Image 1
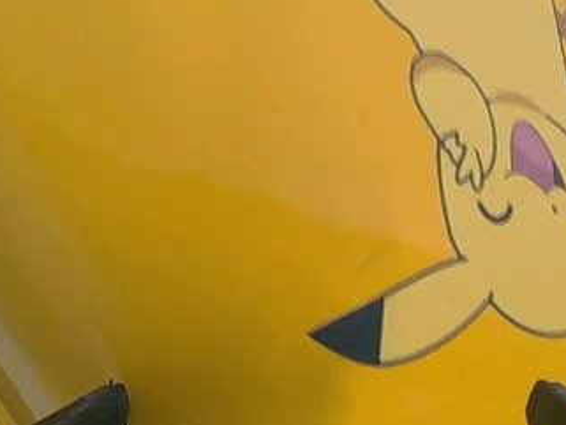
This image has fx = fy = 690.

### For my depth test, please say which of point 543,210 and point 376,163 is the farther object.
Point 543,210

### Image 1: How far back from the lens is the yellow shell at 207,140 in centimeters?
Approximately 17.7 cm

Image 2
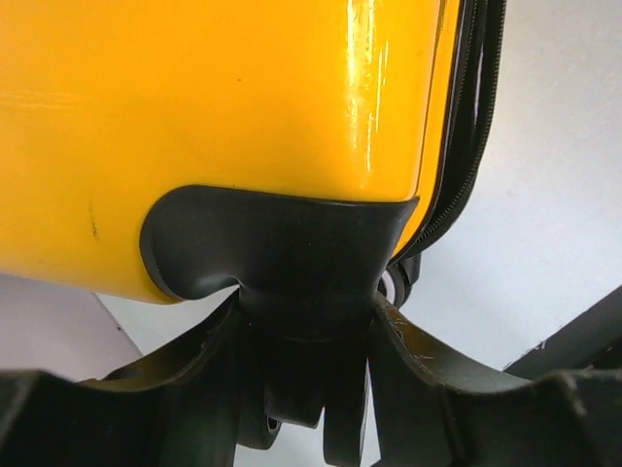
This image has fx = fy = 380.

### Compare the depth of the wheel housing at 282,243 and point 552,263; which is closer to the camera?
The wheel housing at 282,243

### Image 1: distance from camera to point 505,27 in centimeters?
Approximately 24.9 cm

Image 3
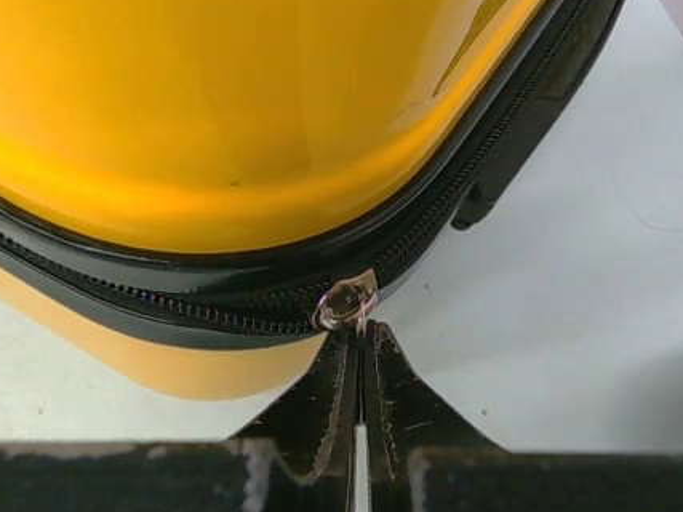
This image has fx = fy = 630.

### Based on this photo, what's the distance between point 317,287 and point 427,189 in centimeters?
Approximately 3.6 cm

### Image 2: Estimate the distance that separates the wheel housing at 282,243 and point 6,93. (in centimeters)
Approximately 8.2 cm

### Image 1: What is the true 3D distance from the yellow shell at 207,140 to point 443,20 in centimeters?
Approximately 10.0 cm

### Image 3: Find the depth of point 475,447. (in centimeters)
Approximately 7.8 cm

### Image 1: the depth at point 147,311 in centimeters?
Approximately 15.7 cm

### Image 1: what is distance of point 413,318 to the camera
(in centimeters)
Approximately 18.6 cm

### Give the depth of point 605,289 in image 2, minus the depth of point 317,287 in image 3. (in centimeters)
13.0 cm

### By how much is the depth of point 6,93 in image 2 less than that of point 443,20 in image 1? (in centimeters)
13.4 cm

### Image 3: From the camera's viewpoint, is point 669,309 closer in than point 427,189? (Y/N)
N

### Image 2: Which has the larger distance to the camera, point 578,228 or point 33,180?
Point 578,228

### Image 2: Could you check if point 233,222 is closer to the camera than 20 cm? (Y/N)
Y

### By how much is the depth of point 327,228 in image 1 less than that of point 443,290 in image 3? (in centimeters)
9.8 cm

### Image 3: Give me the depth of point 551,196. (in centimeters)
Approximately 31.8 cm

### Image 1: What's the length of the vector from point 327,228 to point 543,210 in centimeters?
Approximately 8.8 cm

